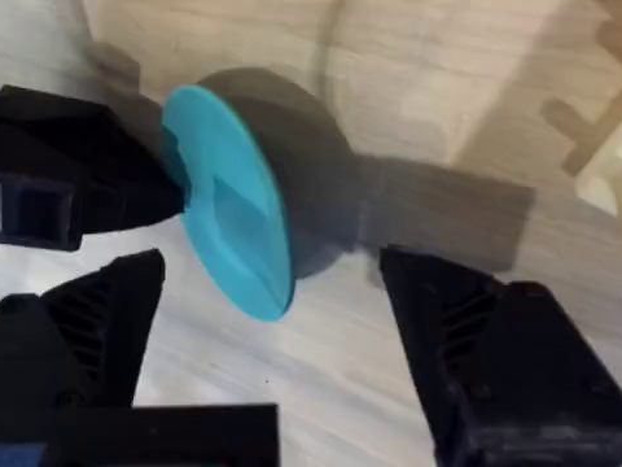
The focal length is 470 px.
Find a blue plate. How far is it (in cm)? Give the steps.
Pixel: (215, 161)
Edge pixels: (191, 86), (268, 319)
Apparent size = sqrt((268 - 191)**2 + (319 - 86)**2) = 245 px
Physical size ~ 11.1 cm
Depth = focal length * physical size / apparent size = 470 * 11.1 / 245 = 21.3 cm
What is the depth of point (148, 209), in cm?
23.8
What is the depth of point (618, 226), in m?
0.173
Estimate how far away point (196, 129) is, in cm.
22.7
